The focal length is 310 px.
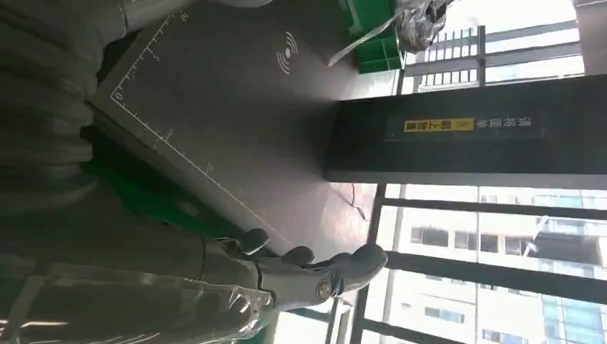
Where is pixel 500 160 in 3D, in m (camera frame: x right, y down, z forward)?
(0.237, -0.016, 0.371)

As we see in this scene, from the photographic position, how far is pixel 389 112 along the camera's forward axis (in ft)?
1.533

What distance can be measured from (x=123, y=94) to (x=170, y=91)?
0.125ft

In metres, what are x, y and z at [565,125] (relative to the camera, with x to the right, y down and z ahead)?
(0.306, -0.058, 0.359)

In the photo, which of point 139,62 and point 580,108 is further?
point 580,108

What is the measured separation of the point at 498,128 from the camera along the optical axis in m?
0.388

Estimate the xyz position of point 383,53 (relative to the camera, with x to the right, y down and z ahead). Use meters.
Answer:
(0.150, -0.228, 0.583)

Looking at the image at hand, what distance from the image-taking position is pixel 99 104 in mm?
187

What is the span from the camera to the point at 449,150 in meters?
0.402

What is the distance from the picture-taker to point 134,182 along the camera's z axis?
24.5 cm

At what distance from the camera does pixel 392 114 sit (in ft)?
1.516

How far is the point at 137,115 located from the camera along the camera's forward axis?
20.9 centimetres

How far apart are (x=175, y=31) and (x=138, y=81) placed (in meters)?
0.052

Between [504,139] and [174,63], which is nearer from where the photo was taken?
[174,63]

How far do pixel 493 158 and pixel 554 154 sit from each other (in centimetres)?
6.0

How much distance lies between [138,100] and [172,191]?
0.267 feet

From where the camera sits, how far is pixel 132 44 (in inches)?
7.94

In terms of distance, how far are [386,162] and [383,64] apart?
0.266 metres

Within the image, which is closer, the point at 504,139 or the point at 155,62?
the point at 155,62

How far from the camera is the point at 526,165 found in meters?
0.357
